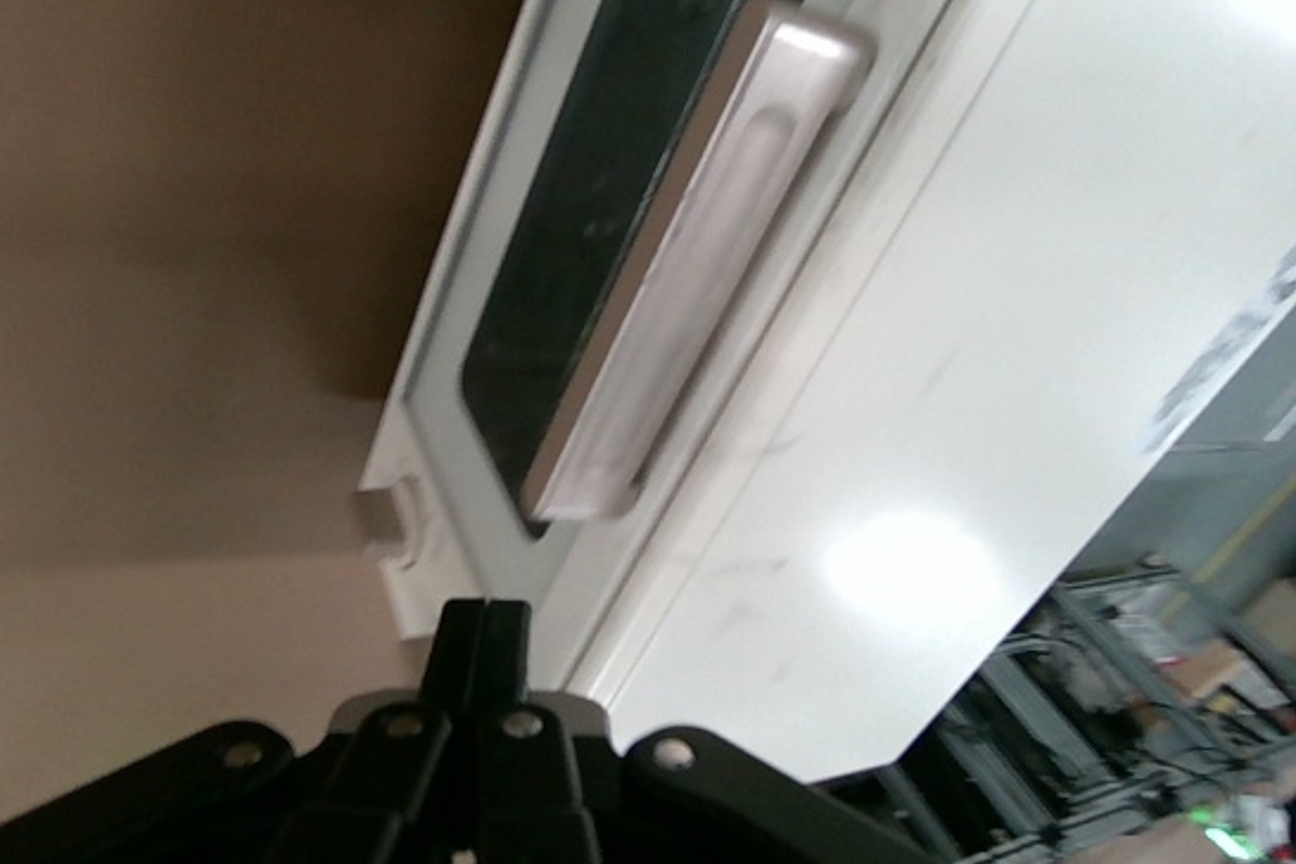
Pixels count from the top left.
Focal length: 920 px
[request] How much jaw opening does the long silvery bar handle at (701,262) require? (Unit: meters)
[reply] About 0.026 meters across.
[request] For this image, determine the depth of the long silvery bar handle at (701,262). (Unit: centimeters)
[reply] I'd estimate 19.9 centimeters.
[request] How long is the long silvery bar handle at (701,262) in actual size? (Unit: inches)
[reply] It comes to about 5.2 inches.
